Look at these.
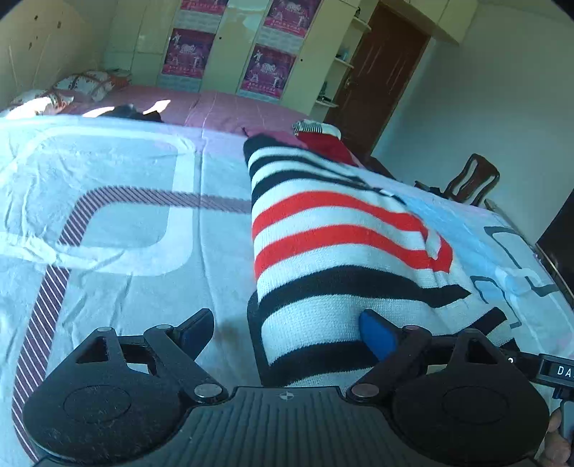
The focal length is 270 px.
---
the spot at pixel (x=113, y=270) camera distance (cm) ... 17
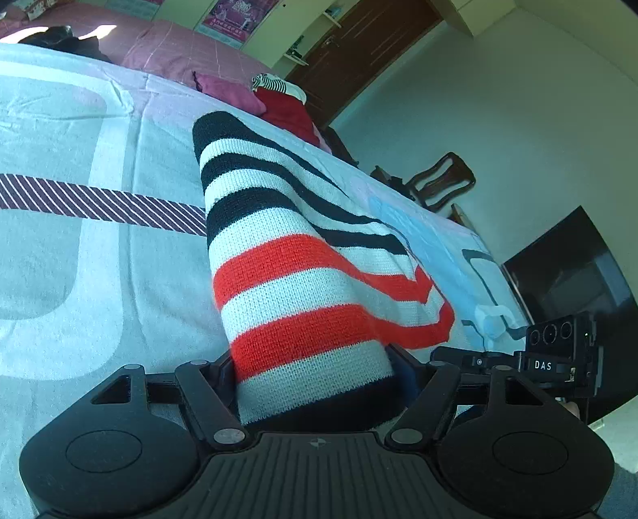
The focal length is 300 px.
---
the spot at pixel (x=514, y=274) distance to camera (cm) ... 170
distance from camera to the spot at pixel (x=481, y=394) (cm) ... 8
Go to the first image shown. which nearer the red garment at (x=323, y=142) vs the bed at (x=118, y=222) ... bed
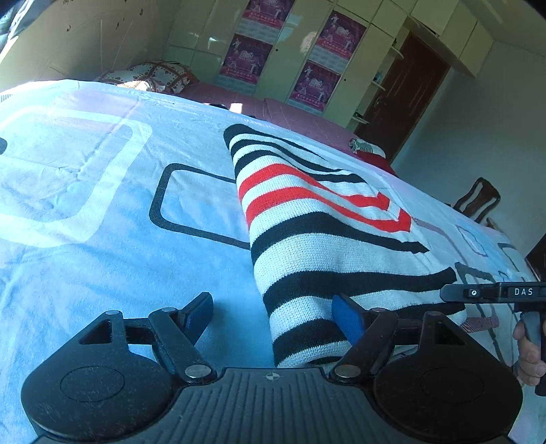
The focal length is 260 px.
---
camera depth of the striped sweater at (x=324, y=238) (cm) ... 17
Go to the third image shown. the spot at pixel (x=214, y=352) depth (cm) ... 14
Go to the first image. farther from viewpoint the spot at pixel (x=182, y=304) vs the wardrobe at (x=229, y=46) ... wardrobe at (x=229, y=46)
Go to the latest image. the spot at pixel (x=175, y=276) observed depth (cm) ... 17
